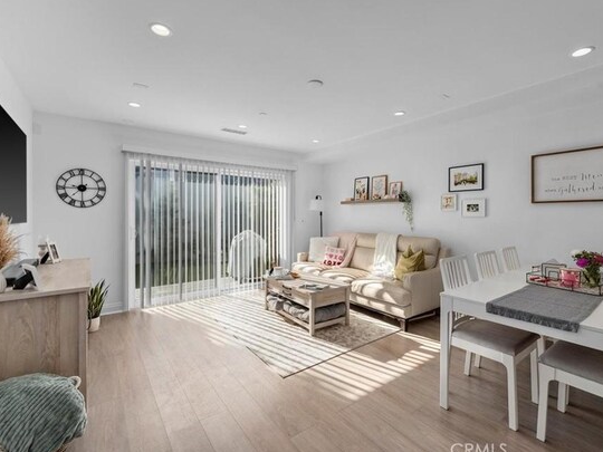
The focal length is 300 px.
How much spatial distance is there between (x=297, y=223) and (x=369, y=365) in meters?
3.66

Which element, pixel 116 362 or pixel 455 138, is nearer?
pixel 116 362

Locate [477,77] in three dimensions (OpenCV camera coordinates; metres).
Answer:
(1.58, -1.33, 2.60)

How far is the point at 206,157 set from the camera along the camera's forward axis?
15.4 feet

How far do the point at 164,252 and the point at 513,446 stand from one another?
14.2 ft

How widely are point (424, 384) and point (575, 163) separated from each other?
268 cm

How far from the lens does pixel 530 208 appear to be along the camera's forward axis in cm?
328

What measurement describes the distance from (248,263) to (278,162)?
6.41 ft

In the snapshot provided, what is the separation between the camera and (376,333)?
3.35 m

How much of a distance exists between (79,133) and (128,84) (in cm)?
160

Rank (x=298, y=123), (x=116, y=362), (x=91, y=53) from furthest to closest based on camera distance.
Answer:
(x=298, y=123) → (x=116, y=362) → (x=91, y=53)

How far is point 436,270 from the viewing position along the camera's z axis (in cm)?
380

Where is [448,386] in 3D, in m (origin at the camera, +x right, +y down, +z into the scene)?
(1.05, 1.15, 2.12)

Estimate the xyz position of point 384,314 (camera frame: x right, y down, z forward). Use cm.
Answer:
(108, 113, 385)

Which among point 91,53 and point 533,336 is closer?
point 533,336

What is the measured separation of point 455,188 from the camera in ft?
13.2

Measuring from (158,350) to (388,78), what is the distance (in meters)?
3.38

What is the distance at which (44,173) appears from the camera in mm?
3749

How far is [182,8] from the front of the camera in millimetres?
1813

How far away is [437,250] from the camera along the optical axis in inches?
159

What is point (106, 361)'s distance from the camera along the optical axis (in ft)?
9.28

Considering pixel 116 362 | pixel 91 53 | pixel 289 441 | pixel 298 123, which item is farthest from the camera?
pixel 298 123

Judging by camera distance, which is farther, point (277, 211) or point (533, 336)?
point (277, 211)
